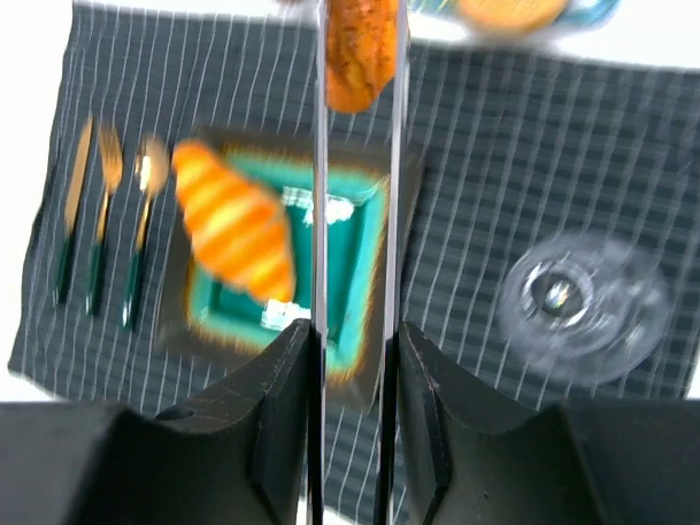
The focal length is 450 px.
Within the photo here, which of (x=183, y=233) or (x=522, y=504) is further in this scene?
(x=183, y=233)

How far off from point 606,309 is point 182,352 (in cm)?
34.5

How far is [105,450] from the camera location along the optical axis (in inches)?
1.27

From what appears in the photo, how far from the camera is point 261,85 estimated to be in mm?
396

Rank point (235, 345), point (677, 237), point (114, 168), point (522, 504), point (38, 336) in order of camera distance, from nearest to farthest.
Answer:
point (522, 504) → point (677, 237) → point (235, 345) → point (114, 168) → point (38, 336)

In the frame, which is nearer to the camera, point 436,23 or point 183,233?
point 436,23

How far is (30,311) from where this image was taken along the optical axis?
47.5cm

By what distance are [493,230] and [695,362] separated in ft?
0.534

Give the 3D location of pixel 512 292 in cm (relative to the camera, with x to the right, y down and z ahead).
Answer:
(12.1, 2.2, 33.6)

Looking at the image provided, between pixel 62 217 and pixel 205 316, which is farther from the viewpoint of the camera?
pixel 62 217

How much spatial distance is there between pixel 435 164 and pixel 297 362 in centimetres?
27.8

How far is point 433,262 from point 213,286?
7.69 inches

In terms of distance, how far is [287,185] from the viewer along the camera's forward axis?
37.9 centimetres

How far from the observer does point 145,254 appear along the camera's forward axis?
433 mm

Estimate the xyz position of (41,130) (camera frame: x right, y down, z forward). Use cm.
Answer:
(-32.2, -13.8, 47.0)

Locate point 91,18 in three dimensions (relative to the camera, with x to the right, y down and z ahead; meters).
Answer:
(-0.258, -0.243, 0.448)

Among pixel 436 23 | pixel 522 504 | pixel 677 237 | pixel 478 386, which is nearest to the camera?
pixel 522 504

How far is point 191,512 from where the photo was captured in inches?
1.50

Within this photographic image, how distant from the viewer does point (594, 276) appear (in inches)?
12.68

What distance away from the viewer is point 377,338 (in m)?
0.353

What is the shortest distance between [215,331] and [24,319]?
0.794 ft

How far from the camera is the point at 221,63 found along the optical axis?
1.329 feet

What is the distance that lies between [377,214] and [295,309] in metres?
0.106
